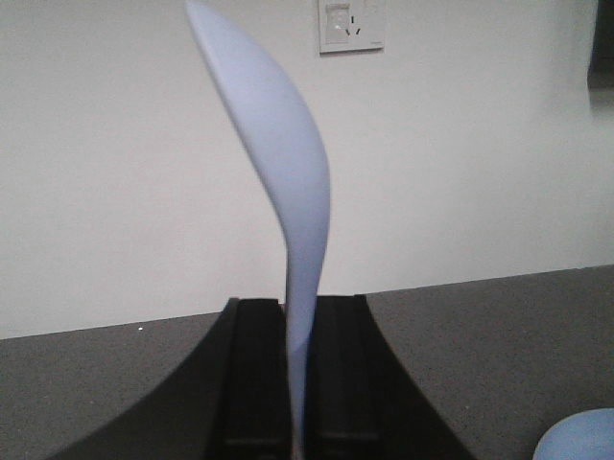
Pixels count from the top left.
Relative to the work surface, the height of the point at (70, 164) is 24.3 cm.
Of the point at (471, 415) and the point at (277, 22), the point at (471, 415) is lower.
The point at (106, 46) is 38.2 cm above the work surface.
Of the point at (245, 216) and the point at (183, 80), the point at (183, 80) is higher.
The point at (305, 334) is 31.6 cm above the work surface.
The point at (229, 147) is 24.7 cm above the work surface.
